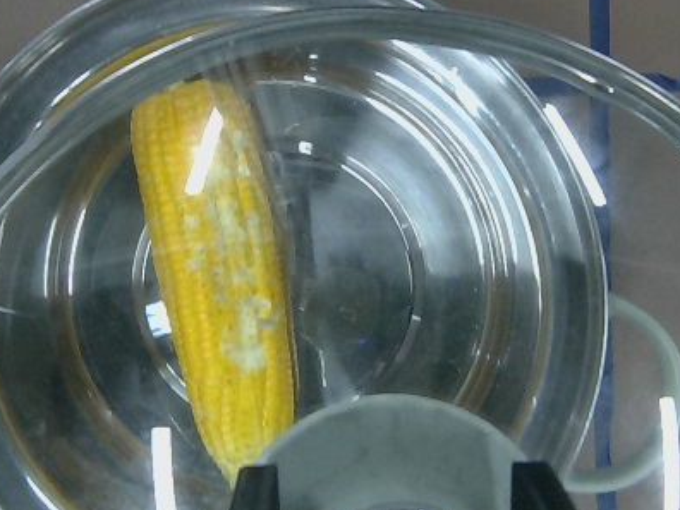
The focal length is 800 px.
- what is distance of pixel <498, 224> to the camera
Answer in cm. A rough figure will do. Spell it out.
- Twenty-eight centimetres
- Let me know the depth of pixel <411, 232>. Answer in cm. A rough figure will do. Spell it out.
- Thirty centimetres
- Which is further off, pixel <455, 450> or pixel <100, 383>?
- Pixel <100, 383>
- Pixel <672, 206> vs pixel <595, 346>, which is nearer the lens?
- Pixel <595, 346>
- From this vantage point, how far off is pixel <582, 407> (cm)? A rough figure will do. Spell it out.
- Twenty-seven centimetres
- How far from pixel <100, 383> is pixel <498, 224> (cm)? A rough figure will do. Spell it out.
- Sixteen centimetres
